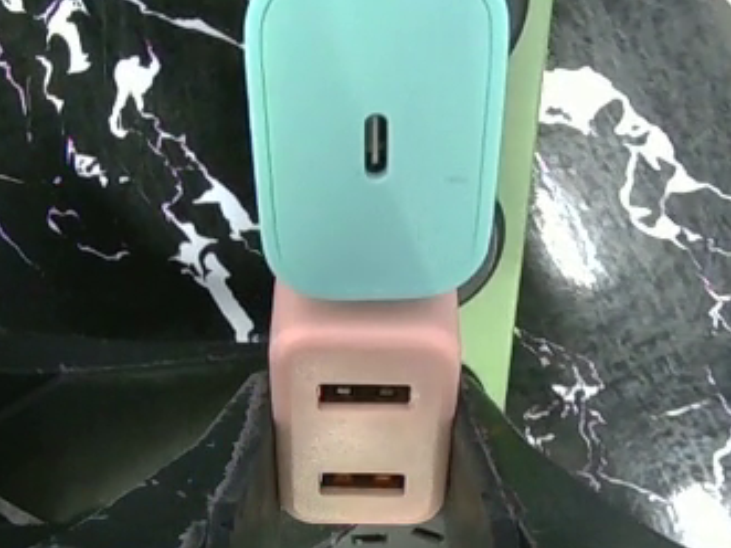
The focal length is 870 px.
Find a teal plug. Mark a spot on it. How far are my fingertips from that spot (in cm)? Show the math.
Where the fingertips would meet: pixel (362, 398), depth ≈ 14.9 cm
Teal plug: pixel (376, 12), depth ≈ 9.5 cm
Ahead = object depth - fingertip depth = 9.5 - 14.9 = -5.4 cm
Right of the fingertips ≈ 0.2 cm
Down from the fingertips ≈ -4.9 cm
Distance = sqrt(ahead^2 + right^2 + down^2) = sqrt((-5.4)^2 + 0.2^2 + (-4.9)^2) = 7.3 cm
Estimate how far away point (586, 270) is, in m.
0.223
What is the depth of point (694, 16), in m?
0.196
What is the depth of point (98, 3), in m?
0.204
